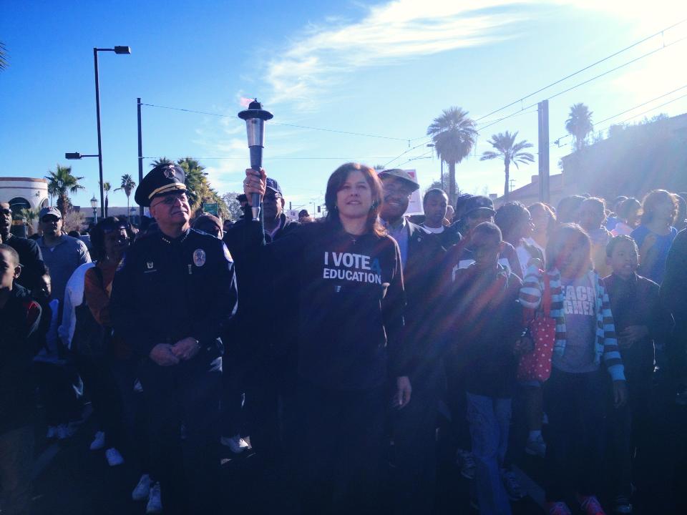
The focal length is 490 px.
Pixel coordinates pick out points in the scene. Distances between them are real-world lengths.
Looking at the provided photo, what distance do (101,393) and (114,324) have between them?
71.1 inches

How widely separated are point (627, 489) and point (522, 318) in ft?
4.85

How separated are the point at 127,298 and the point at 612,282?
3679 mm

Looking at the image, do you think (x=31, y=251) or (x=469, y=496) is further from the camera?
(x=31, y=251)

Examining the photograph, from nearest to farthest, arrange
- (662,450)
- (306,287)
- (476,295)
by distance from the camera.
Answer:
(306,287) < (476,295) < (662,450)

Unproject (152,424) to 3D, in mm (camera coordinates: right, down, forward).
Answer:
(-1231, 1079, 3182)

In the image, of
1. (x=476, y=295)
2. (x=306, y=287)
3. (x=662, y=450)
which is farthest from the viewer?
(x=662, y=450)

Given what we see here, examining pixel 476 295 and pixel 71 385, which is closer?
pixel 476 295

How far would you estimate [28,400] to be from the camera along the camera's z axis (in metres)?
2.98

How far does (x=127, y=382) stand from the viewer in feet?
13.7

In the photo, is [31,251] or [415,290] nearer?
[415,290]

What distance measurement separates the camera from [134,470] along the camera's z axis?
4.46 m

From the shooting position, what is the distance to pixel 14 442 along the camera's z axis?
2.90 metres

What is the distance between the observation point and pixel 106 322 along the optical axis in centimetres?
412

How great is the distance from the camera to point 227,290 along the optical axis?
341 centimetres

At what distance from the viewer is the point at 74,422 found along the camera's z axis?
18.4ft

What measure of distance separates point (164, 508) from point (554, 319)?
294cm

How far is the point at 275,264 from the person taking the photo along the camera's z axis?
2.94 metres

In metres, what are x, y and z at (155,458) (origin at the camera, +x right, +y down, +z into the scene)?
(-1.22, 1.30, 3.19)

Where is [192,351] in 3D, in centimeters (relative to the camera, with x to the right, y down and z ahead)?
(-97, 60, 314)

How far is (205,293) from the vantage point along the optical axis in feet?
11.0

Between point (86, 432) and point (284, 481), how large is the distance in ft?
8.87

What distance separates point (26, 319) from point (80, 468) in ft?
7.37
